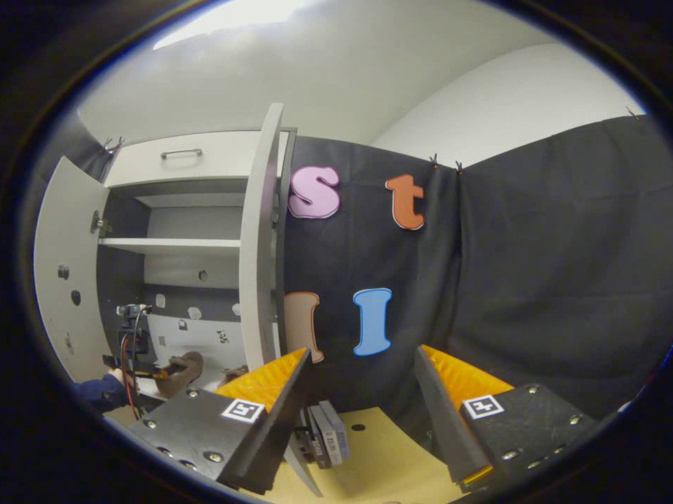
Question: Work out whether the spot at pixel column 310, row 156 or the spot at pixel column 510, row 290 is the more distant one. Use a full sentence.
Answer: Comparing the spot at pixel column 310, row 156 with the spot at pixel column 510, row 290, the object at greater depth is the spot at pixel column 310, row 156.

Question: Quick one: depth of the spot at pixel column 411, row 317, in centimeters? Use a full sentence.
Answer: The distance between the lens and the spot at pixel column 411, row 317 is 78.8 cm.

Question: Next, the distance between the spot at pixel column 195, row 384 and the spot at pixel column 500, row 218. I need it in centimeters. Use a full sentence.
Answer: Taking depth into account, the spot at pixel column 195, row 384 and the spot at pixel column 500, row 218 are 129.9 cm apart.

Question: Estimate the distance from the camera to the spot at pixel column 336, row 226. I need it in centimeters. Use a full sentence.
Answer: The spot at pixel column 336, row 226 appears at a camera distance of 76.9 cm.

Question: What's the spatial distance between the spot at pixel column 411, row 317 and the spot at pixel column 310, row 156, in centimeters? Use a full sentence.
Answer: The spot at pixel column 310, row 156 lies at a distance from the spot at pixel column 411, row 317 of about 81.0 cm.

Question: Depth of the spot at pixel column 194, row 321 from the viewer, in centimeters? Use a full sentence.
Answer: The z-distance from the camera to the spot at pixel column 194, row 321 is 60.0 cm.

